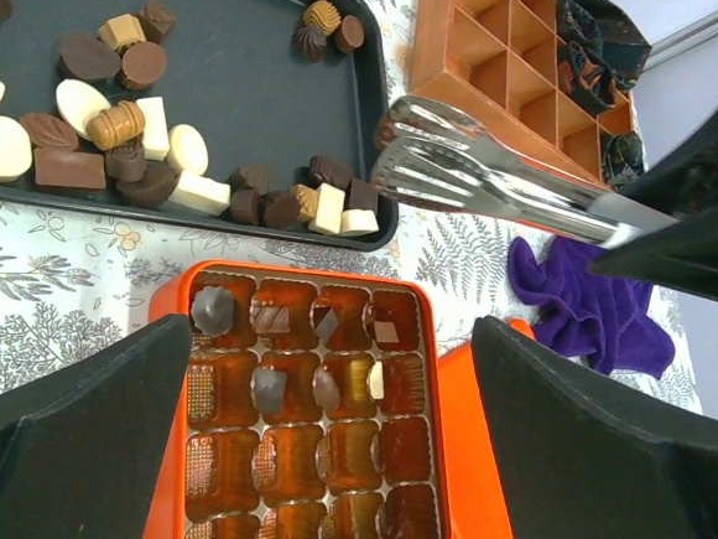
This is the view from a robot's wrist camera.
- Does a leftward translation of the gripper move it toward the black tray @ (276, 108)? (Y/N)
- Y
- Work out the camera-relative left/right, up/down and forward/back move that takes the black tray @ (276, 108) to the spot where the orange compartment box @ (308, 473) is. Answer in cm.
- 3.1 cm to the right, 24.6 cm down, 9.8 cm back
